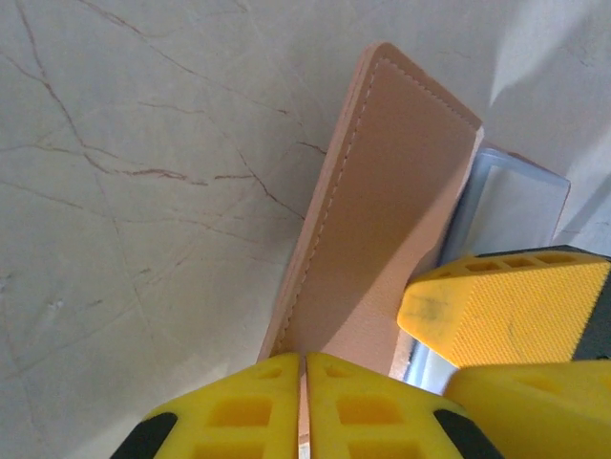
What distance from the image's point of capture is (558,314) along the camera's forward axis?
0.11 meters

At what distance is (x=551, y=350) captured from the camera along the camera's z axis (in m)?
0.12

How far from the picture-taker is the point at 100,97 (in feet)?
0.23

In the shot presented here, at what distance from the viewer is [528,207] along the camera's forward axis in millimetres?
146

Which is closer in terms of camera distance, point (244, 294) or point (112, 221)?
point (112, 221)

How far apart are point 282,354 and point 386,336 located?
0.05 meters

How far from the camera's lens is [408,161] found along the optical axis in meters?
0.10

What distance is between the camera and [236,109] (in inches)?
3.35

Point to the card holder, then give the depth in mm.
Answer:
(382,220), 103 mm

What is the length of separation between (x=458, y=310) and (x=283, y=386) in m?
0.07

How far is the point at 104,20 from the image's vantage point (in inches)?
2.64

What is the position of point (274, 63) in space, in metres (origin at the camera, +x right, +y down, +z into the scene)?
(-0.006, -0.039, 0.087)

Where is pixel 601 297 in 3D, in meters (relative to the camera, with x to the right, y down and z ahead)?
(0.092, 0.020, 0.113)

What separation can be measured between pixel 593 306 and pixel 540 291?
0.70 inches

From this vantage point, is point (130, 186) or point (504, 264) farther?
point (504, 264)

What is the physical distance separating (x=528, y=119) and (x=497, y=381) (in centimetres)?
13.3

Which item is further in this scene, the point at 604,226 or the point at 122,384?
the point at 604,226

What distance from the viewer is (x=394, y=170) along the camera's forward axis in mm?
100
